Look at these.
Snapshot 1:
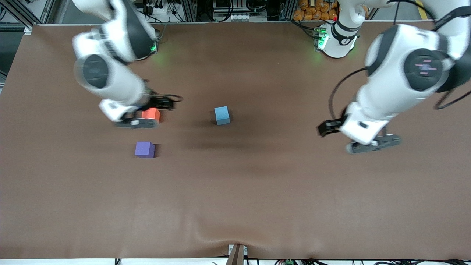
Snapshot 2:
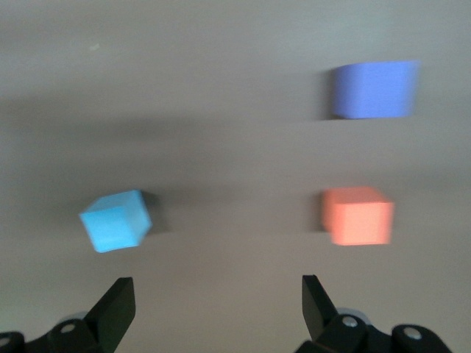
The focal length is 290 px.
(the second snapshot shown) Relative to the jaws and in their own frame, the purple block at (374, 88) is 16.4cm to the right, 14.0cm up and 16.5cm forward.
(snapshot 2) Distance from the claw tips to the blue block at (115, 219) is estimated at 25.4cm.
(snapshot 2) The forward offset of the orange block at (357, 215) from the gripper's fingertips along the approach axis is 20.0cm.
